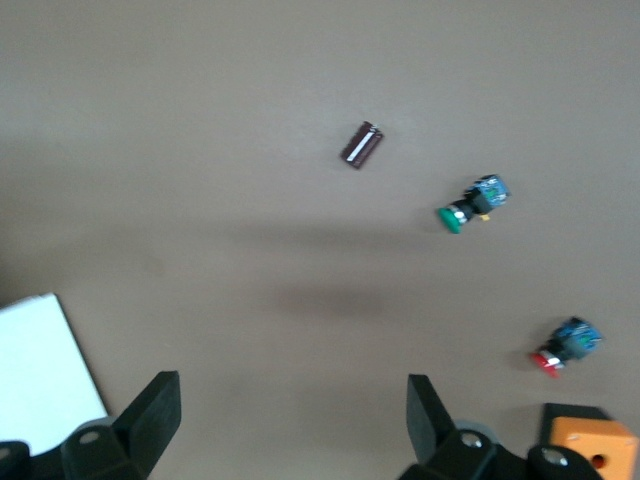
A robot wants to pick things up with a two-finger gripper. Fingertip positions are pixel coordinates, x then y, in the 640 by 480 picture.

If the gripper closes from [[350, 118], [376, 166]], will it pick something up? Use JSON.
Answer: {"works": true}

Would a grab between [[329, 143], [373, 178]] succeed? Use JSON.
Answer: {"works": true}

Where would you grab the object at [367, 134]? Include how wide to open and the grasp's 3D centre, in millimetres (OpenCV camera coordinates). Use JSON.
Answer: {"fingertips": [[345, 134], [378, 159]], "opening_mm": 51, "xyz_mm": [48, -116, 474]}

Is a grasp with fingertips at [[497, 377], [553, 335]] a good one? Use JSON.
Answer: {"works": false, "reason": "finger_hits_object"}

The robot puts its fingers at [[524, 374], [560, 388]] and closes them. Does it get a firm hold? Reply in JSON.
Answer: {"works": false, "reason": "misses"}

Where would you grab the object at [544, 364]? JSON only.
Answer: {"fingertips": [[540, 323], [581, 364]]}

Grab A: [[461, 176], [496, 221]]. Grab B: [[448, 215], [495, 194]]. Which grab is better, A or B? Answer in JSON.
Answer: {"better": "A", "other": "too_narrow"}

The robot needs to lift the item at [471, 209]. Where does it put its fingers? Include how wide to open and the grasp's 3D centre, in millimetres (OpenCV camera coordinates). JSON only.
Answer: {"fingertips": [[457, 184], [485, 224]], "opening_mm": 61, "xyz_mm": [184, -45, 476]}

